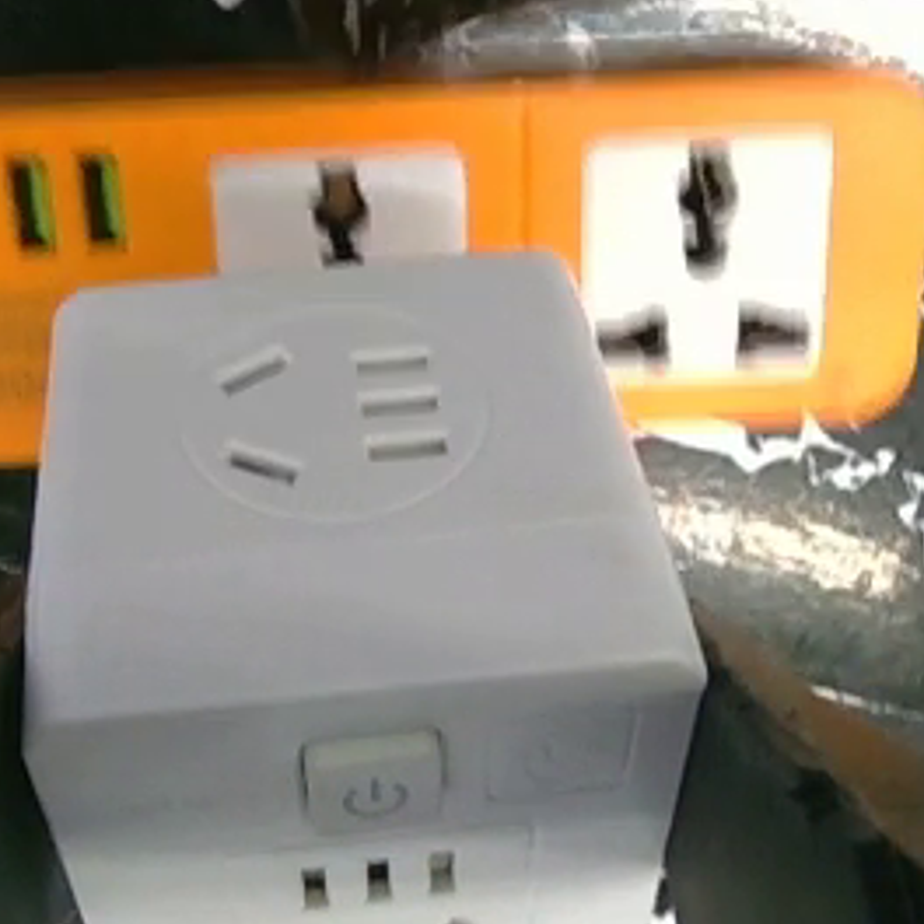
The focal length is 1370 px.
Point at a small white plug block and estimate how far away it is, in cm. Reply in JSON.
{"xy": [365, 663], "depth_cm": 11.4}
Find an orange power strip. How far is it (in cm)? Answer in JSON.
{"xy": [729, 208], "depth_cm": 18.6}
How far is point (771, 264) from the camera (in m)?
0.189
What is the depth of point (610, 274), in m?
0.189
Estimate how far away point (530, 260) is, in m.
0.152
